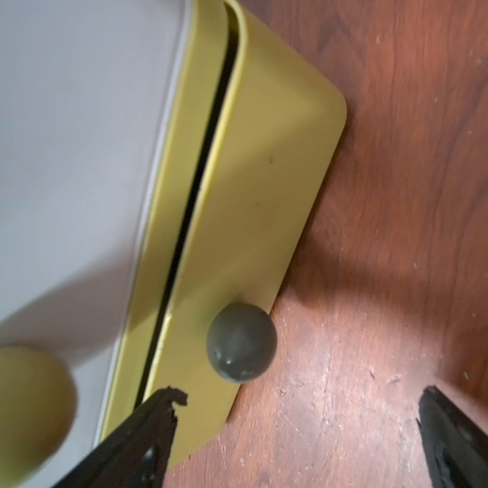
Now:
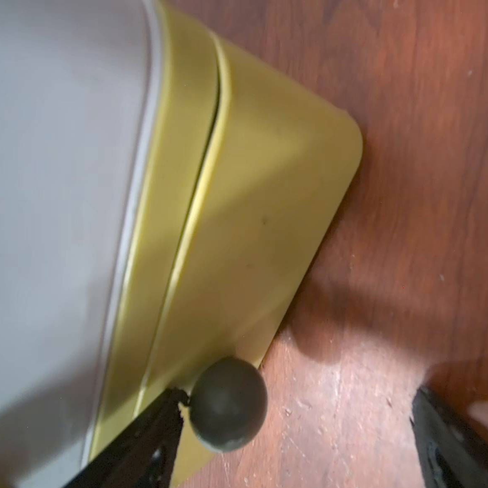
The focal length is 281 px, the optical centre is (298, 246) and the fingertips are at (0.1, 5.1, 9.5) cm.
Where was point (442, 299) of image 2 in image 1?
[415, 283]
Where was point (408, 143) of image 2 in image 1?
[388, 154]
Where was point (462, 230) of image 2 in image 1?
[431, 225]
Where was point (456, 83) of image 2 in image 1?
[425, 107]
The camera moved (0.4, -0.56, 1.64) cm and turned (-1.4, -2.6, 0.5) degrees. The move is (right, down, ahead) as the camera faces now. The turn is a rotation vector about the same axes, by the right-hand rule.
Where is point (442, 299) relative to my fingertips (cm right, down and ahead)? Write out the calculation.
In image 1: (415, 283)
Lens distortion: small
Corrected for the turn = (415, 283) rotated by (1.4, 2.6, -0.5) degrees = (430, 276)
Shift in y = 276 − 299 = -23 px
Pixels from centre = 276 − 246 = 30 px
Depth = (focal length × move down − pixels from centre × move ahead) ÷ shift = (281 × (-0.56) − 30 × 1.64) ÷ (-23) = (-157.36 − 49.2) ÷ (-23) = -206.56 ÷ (-23) = 9.0 cm
Right of the camera = (x − centre x) × depth ÷ focal length = (442 − 298) × 9.0 ÷ 281 = 4.6 cm
Down from the camera = (y − centre y) × depth ÷ focal length = (299 − 246) × 9.0 ÷ 281 = 1.7 cm
Offset = (right, down, depth) − fingertips = (4.6, 1.7, 9.0) − (0.1, 5.1, 9.5) = (4.5, -3.4, -0.5) cm
Between the fingers? no
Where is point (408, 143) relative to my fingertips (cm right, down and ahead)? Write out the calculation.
In image 1: (388, 154)
Lens distortion: small
Corrected for the turn = (388, 154) rotated by (1.4, 2.6, -0.5) degrees = (402, 144)
Shift in x = 402 − 408 = -6 px, too small to triangulate
Depth ≈ 9.2 cm
Right of the camera ≈ 3.6 cm
Down from the camera ≈ -3.1 cm
Offset = (right, down, depth) − fingertips = (3.6, -3.1, 9.2) − (0.1, 5.1, 9.5) = (3.5, -8.2, -0.3) cm
Between the fingers? no
